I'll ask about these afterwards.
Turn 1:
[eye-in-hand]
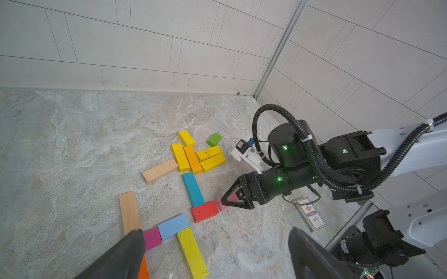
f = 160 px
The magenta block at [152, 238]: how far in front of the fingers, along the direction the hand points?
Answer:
~0.129 m
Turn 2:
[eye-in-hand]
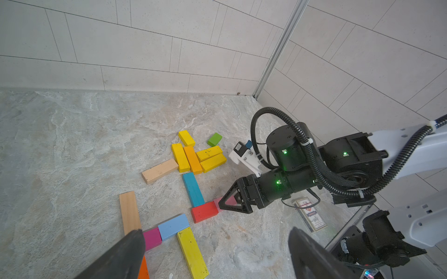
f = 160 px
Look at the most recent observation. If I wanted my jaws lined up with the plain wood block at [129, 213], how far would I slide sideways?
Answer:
left 0.175 m
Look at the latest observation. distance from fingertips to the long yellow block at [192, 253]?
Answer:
~0.258 m
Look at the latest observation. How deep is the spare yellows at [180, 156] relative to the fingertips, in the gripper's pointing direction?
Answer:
~0.322 m
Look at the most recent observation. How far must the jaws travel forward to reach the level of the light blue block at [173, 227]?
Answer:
~0.153 m
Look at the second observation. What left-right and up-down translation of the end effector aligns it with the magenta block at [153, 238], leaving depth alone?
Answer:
left 0.123 m, down 0.193 m
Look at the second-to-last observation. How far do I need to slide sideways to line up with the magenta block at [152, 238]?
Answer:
left 0.124 m
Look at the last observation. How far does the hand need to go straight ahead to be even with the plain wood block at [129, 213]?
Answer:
~0.160 m
